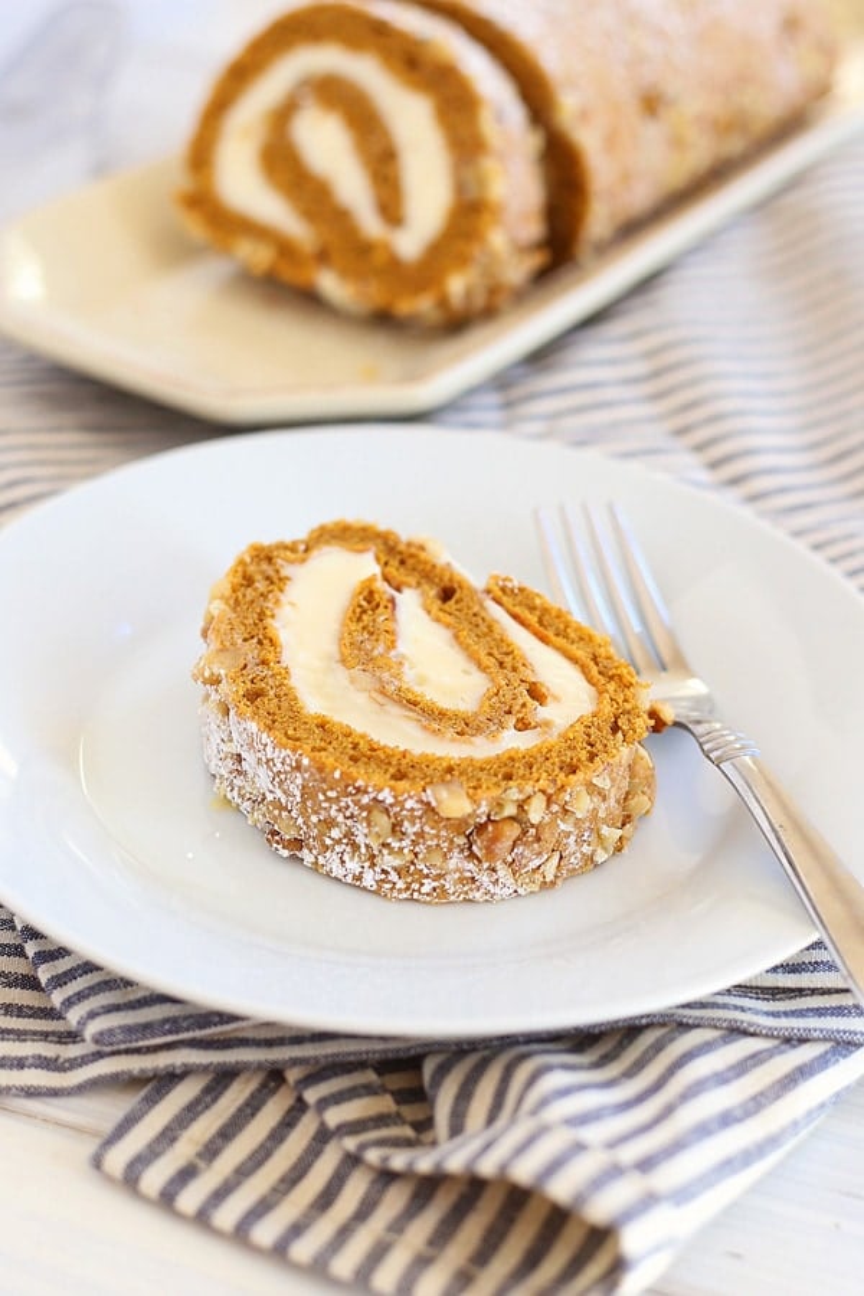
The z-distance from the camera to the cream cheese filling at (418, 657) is 46.0 centimeters.
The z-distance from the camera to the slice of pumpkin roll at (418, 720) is 44.1 centimeters.
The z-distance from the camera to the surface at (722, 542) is 51.4 centimeters.
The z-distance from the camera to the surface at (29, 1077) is 41.2 centimeters.
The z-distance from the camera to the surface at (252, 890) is 42.8 centimeters.
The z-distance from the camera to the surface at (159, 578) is 50.9 centimeters.
